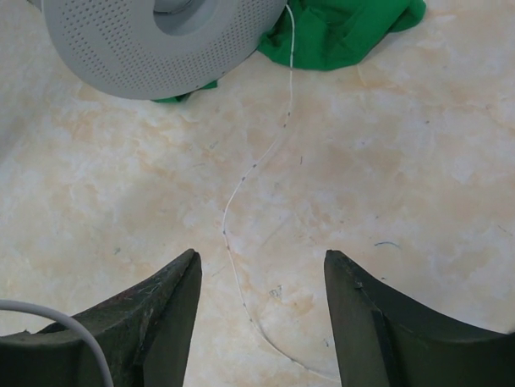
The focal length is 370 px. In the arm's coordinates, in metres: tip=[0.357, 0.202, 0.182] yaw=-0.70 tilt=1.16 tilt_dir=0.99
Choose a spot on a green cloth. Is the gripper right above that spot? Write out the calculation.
Green cloth: pixel (342, 25)
Spot straight below the gripper: (321, 282)
Offset right in the image ≈ 0.031 m
Offset up in the image ≈ 0.216 m
Image right, in the arm's axes = (cos(yaw), sin(yaw)) = (cos(-0.70), sin(-0.70)) = (0.765, -0.644)
Image up, in the arm's axes = (-sin(yaw), cos(yaw)) = (0.644, 0.765)
Move = offset right · image right + offset up · image up = 0.031 · (0.765, -0.644) + 0.216 · (0.644, 0.765) = (0.163, 0.145) m
New position = tip + move = (0.357, 0.202) + (0.163, 0.145) = (0.520, 0.347) m
Distance to move = √(0.163² + 0.145²) = 0.218 m
Lined up (within 0.02 m)? 0.218 ≥ 0.02, so no
